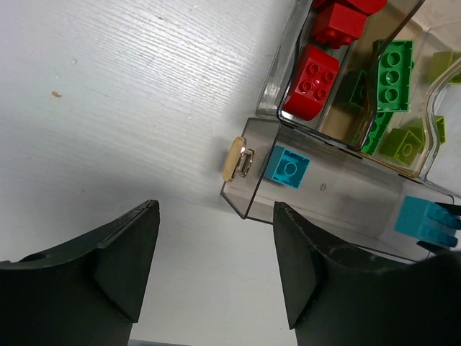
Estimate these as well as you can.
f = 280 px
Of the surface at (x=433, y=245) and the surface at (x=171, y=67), the surface at (x=171, y=67) is lower.
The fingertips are 12 cm off the tabletop.
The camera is 25 cm above the tabletop.
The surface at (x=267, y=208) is 0 cm above the tabletop.
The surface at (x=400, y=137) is 3 cm above the tabletop.
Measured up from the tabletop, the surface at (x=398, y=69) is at 4 cm.
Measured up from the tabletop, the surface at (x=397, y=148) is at 3 cm.
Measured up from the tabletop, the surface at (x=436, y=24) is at 2 cm.
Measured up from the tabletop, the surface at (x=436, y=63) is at 2 cm.
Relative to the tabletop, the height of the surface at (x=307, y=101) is 2 cm.
